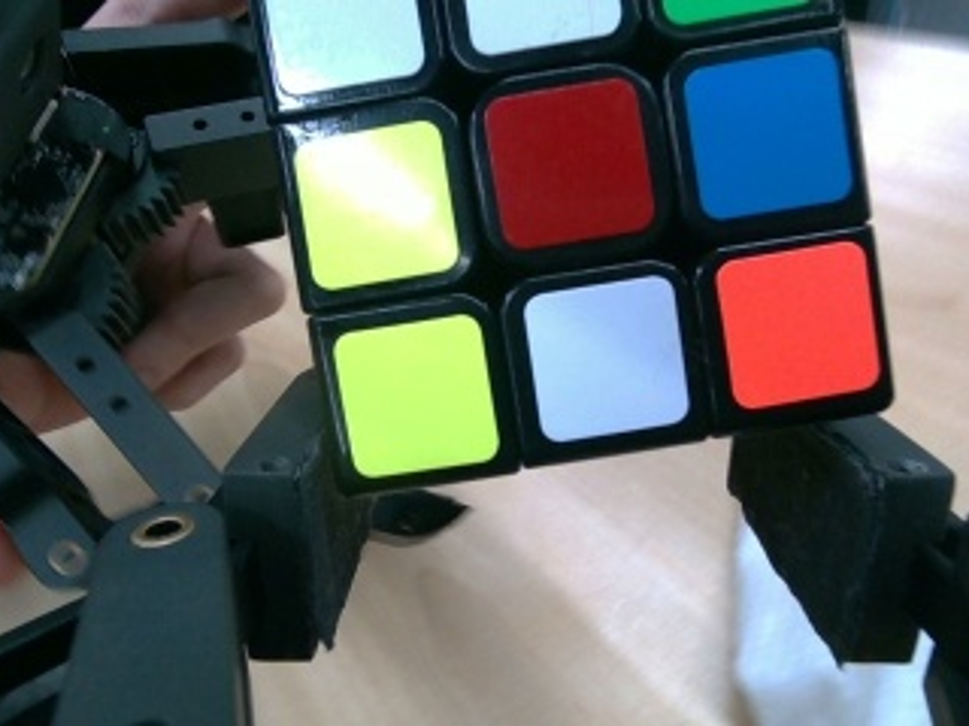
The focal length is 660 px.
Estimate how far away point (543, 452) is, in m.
0.07
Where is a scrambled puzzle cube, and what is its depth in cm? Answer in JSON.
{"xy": [585, 255], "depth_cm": 6.7}
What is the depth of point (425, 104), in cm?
6.5
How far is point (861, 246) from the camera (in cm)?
6.5
